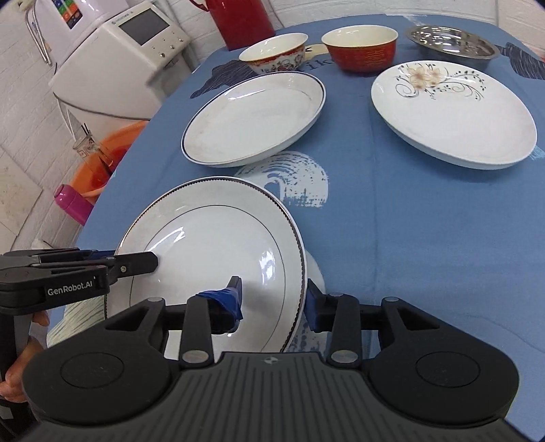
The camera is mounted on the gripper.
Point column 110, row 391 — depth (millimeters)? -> About 38 mm from the camera.
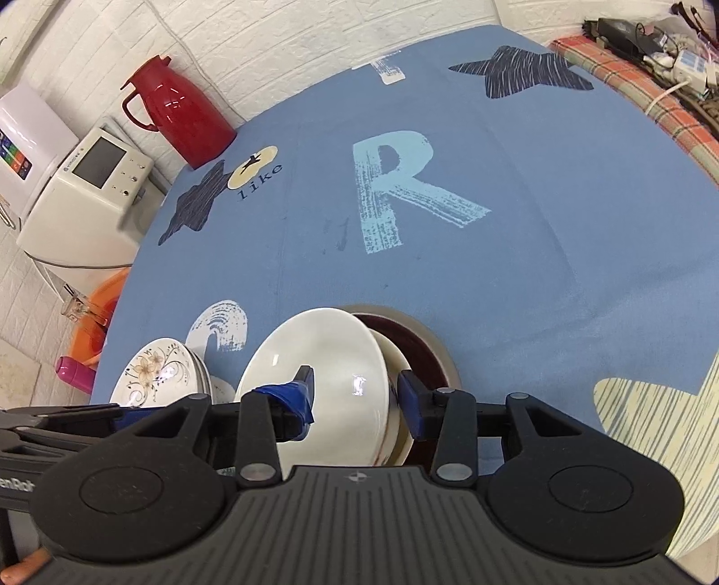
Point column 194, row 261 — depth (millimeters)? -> About 446 mm from the camera.
